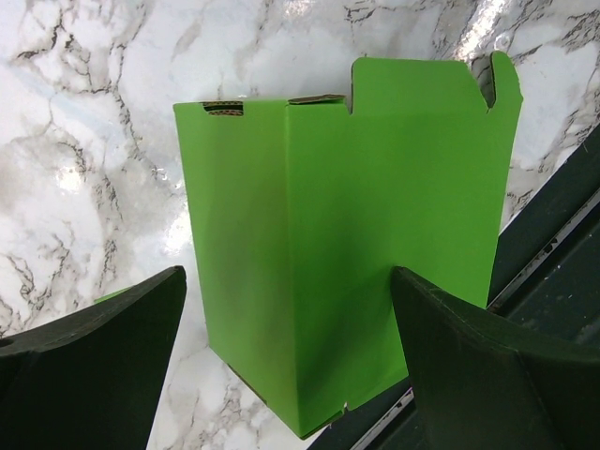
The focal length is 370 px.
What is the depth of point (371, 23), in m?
0.161
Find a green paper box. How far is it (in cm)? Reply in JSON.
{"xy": [315, 196], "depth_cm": 11.4}
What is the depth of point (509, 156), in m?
0.172
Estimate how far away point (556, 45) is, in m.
0.162
